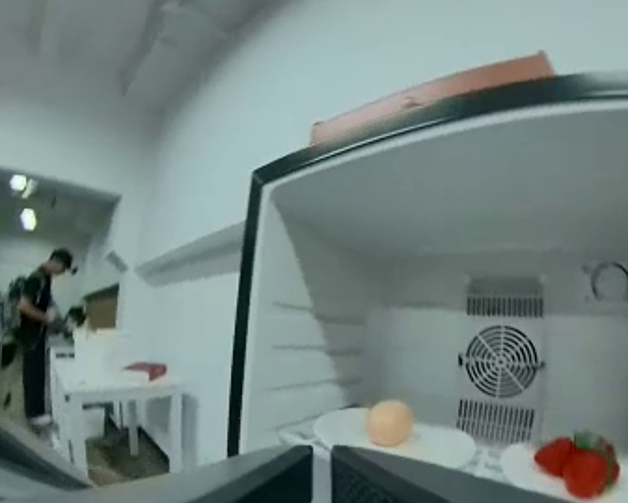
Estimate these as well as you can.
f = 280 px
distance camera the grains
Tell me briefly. I can't find the grains in this picture.
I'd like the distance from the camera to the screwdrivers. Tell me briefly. I don't see any screwdrivers in this image.
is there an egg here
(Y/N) Y
